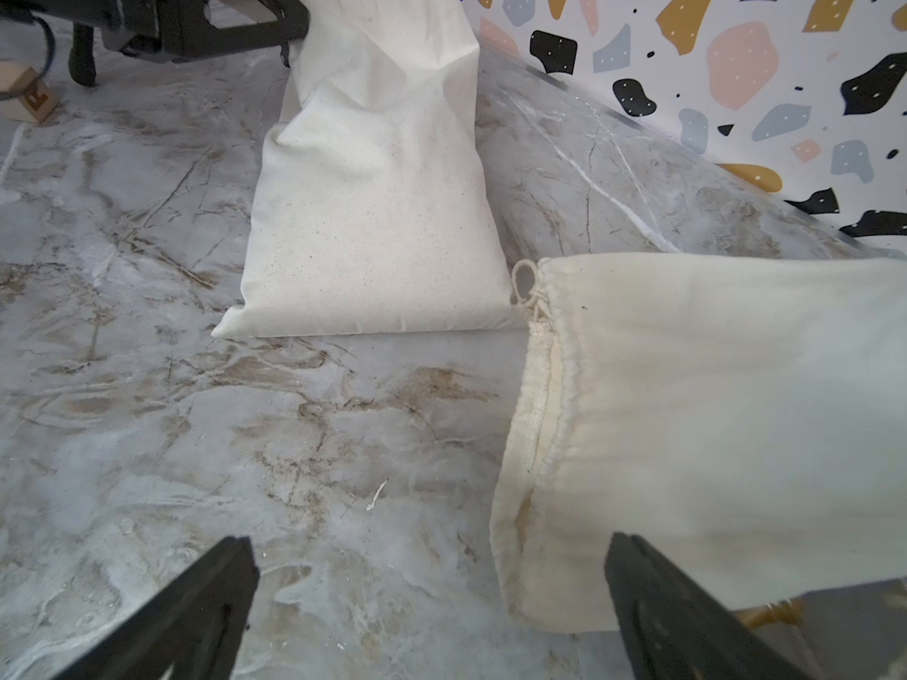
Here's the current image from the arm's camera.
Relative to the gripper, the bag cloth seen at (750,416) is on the right.
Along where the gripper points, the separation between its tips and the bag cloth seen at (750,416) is 8.4 cm.
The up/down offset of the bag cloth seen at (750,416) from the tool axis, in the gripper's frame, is 2.3 cm down.
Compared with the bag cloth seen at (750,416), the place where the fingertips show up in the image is lower.
